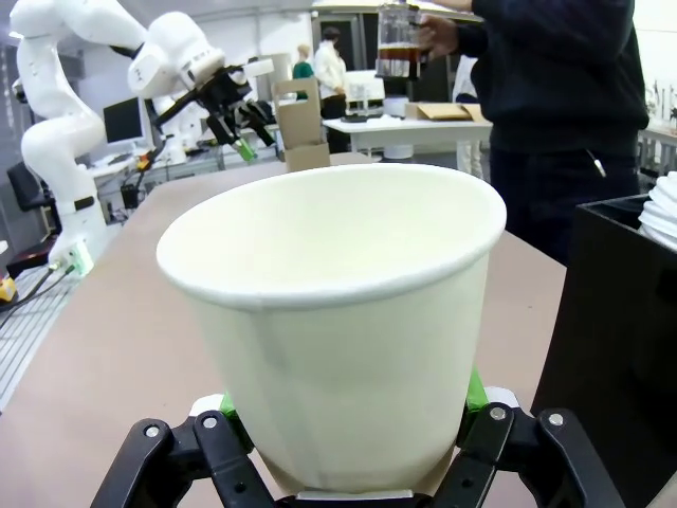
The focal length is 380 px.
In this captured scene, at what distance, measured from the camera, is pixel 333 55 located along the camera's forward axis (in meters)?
4.137

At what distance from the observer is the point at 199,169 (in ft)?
7.207

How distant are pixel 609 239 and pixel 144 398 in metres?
0.319

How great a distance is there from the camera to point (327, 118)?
4367 mm

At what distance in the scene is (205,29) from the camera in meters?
5.402

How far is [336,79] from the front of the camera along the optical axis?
421.0cm

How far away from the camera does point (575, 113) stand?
0.441 metres

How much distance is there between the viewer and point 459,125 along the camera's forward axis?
1821 millimetres

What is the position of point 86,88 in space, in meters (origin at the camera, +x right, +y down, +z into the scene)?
(-4.254, -2.946, 5.058)

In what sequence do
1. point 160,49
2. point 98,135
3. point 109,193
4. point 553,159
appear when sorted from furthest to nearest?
1. point 109,193
2. point 98,135
3. point 160,49
4. point 553,159

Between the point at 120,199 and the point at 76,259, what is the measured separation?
171.4 centimetres

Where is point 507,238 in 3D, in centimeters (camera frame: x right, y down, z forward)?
(22.0, -3.2, 47.1)

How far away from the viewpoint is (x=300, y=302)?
0.061 metres

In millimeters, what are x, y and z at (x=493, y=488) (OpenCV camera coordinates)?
(85, 124, 176)

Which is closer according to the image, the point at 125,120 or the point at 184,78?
the point at 184,78

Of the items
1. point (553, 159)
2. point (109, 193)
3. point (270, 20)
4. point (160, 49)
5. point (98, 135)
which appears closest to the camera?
point (553, 159)

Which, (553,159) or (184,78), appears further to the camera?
(184,78)

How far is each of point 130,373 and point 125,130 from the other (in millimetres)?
3198

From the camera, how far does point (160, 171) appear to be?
2.120 meters

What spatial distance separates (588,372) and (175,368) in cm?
29.7

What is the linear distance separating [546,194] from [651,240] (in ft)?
1.508

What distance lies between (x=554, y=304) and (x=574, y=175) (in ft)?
0.883

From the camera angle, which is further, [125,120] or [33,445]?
[125,120]
